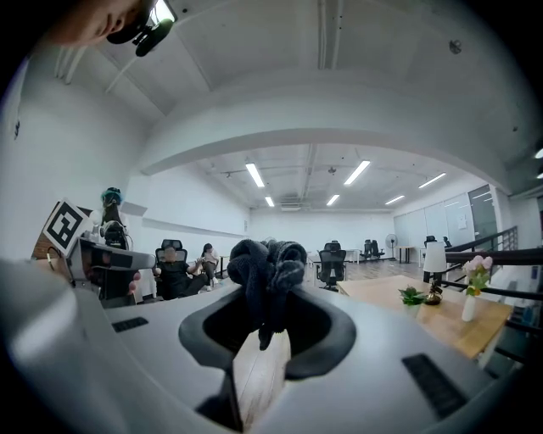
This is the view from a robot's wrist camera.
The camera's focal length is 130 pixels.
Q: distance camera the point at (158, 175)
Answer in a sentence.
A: The point at (158, 175) appears at a camera distance of 1.84 meters.
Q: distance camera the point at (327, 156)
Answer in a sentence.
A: The point at (327, 156) appears at a camera distance of 3.29 meters.
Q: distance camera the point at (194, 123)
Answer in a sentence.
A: The point at (194, 123) appears at a camera distance of 1.19 meters.
